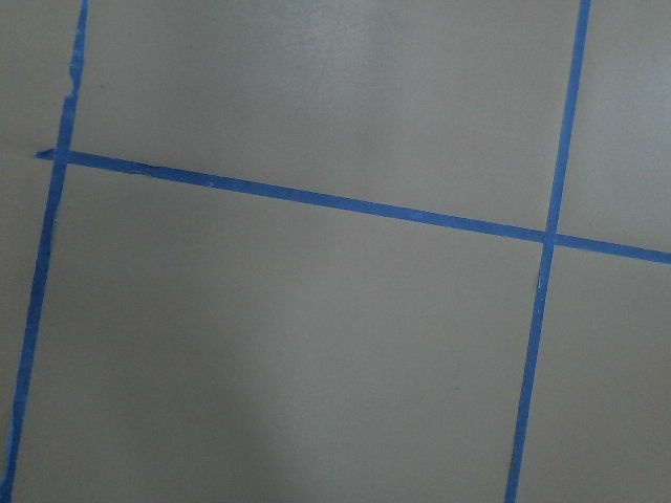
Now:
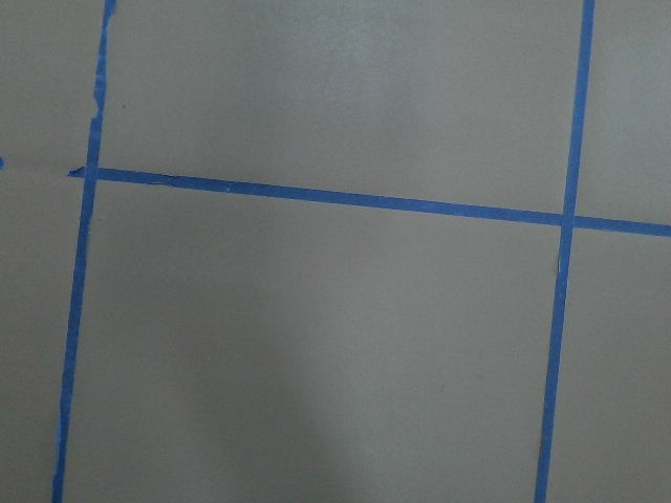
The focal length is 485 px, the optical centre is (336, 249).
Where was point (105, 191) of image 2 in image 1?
[76, 176]
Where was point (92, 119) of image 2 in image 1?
[66, 98]
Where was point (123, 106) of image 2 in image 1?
[101, 86]
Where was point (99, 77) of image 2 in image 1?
[76, 52]
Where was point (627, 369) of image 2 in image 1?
[596, 386]
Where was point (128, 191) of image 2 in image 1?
[102, 178]
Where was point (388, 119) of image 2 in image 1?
[381, 124]
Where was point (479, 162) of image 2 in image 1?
[468, 174]
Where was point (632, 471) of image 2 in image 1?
[595, 485]
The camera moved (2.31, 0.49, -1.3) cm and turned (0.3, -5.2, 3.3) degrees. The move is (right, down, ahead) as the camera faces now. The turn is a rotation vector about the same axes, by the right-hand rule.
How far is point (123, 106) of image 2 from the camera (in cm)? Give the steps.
Same point in image 1: (101, 86)
Lens distortion: small
With the camera's turn undone = (101, 86) rotated by (-0.3, 5.2, -3.3) degrees = (145, 107)
Disparity in x = 145 - 123 = 22 px
Pixels from centre = 145 - 336 = -191 px
Depth = (focal length * move right - pixels from centre * move ahead) / disparity = (485 * 2.31 - (-191) * (-1.3)) / 22 = (1120.35 - 248.3) / 22 = 872.05 / 22 = 39.6 cm
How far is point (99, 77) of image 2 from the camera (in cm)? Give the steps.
Same point in image 1: (76, 52)
Lens distortion: small
With the camera's turn undone = (76, 52) rotated by (-0.3, 5.2, -3.3) degrees = (120, 77)
Disparity in x = 120 - 99 = 21 px
Pixels from centre = 120 - 336 = -216 px
Depth = (focal length * move right - pixels from centre * move ahead) / disparity = (485 * 2.31 - (-216) * (-1.3)) / 21 = (1120.35 - 280.8) / 21 = 839.55 / 21 = 40.0 cm
